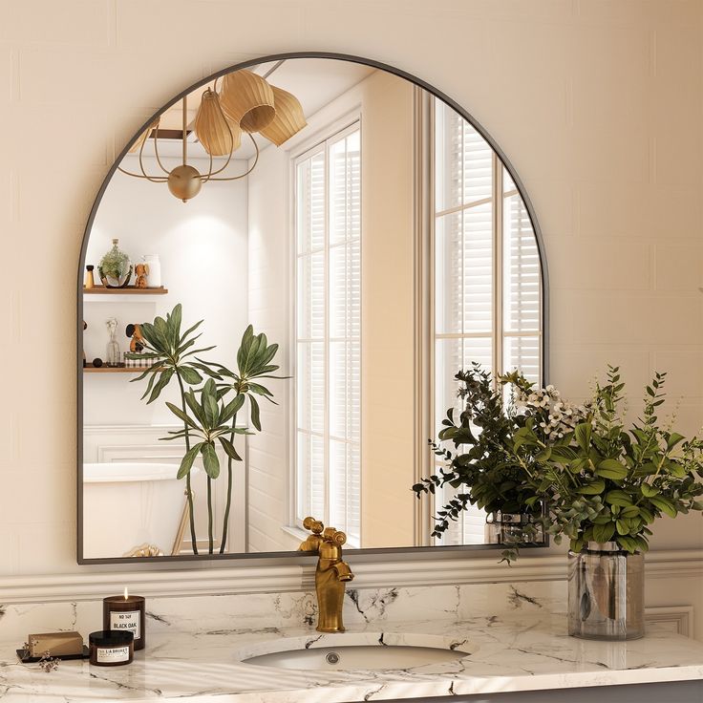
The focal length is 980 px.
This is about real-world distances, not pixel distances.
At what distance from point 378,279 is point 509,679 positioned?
2.70ft

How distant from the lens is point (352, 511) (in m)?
2.00

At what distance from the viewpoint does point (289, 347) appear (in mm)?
1979

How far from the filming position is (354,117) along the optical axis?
201 centimetres

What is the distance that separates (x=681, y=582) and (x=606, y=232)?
794 mm

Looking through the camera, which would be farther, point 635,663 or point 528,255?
point 528,255

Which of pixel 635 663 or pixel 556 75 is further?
pixel 556 75

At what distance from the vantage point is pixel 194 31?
1970 mm

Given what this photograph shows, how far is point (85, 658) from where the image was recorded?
1.74 metres

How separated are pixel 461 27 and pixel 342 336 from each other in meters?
0.72

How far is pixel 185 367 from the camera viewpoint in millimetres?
1932

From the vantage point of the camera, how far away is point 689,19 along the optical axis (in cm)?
221

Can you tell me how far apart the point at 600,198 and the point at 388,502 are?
0.82 metres

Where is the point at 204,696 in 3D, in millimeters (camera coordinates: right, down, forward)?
(-229, 540, 1530)

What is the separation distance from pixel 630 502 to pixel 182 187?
3.47ft

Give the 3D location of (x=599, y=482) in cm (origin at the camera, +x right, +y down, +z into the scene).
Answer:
(47, 25, 184)

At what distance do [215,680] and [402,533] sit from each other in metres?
0.55

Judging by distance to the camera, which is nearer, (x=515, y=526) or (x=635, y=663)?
(x=635, y=663)

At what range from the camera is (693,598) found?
7.14ft

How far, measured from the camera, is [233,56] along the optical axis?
199cm

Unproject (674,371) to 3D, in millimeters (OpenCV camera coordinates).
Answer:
(724, 44, 2189)
